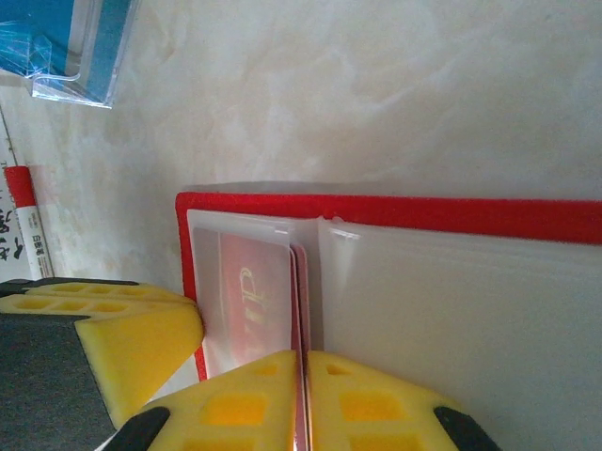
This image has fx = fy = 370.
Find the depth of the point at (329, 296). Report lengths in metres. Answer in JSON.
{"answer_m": 0.09}
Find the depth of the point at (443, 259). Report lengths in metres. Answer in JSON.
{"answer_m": 0.07}
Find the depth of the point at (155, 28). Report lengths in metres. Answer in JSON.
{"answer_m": 0.14}
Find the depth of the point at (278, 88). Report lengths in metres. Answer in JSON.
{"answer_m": 0.10}
